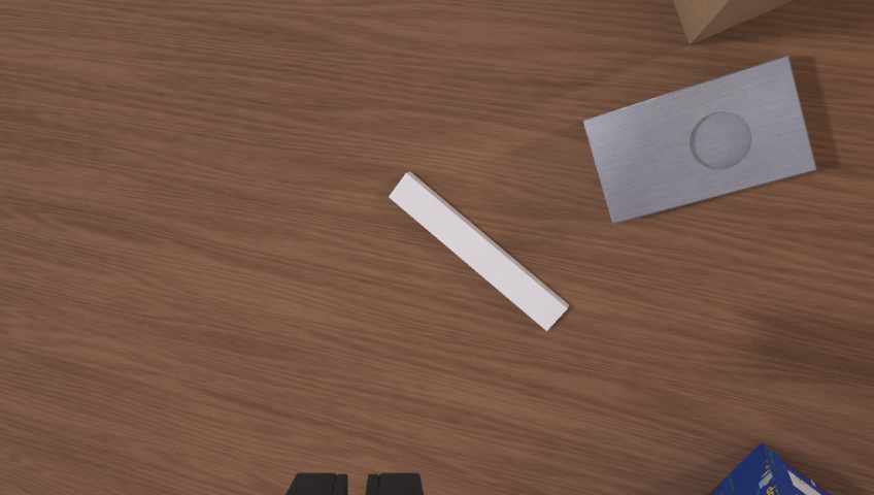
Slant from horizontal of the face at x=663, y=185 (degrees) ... 0
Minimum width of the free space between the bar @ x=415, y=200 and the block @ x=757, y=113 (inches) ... 1.7
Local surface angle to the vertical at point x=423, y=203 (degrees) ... 90
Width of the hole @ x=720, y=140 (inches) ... 0.8
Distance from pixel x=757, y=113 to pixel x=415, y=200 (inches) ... 5.4
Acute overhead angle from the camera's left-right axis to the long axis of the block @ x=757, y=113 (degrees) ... 19
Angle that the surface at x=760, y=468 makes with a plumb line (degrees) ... 0
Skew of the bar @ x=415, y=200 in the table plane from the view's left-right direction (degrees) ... 38
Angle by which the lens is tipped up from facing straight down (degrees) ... 21
